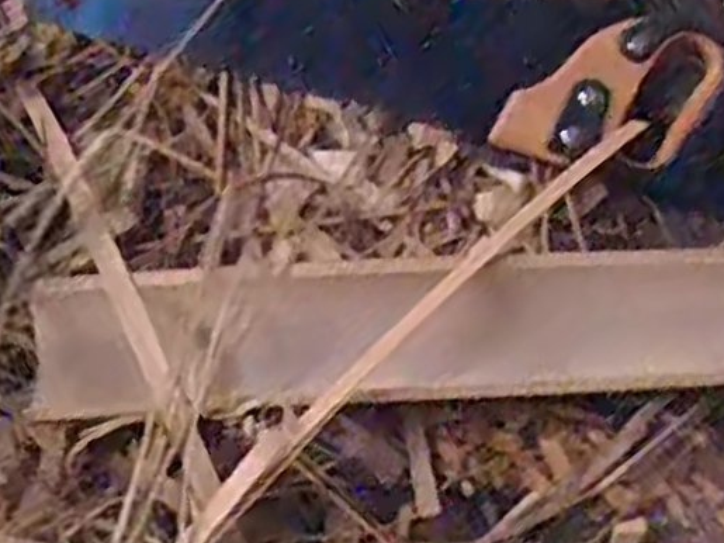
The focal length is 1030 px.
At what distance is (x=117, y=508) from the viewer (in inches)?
20.40

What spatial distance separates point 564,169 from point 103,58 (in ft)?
1.007

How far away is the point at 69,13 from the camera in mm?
692

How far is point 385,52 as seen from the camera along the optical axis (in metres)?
0.657

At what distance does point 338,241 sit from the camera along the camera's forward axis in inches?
24.44

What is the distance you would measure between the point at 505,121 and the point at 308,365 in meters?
0.196

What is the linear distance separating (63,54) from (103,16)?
3.8 centimetres

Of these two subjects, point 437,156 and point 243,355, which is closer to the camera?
point 243,355

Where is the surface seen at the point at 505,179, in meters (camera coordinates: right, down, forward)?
(0.089, -0.057, 0.640)

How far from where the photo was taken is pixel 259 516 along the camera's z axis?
0.540 metres

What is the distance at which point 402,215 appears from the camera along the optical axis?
629 millimetres

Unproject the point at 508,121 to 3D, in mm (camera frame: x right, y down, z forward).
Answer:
(90, -92, 637)

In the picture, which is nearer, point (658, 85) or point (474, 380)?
point (474, 380)

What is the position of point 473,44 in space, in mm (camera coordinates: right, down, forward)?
(69, -142, 644)

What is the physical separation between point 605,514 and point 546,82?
0.847 feet

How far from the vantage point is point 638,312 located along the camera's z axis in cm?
59.6

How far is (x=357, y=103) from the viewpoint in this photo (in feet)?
2.133

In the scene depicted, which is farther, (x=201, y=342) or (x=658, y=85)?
(x=658, y=85)

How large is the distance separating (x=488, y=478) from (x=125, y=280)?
0.751 feet

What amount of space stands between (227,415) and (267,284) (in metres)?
0.082

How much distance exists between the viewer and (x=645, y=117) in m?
0.631
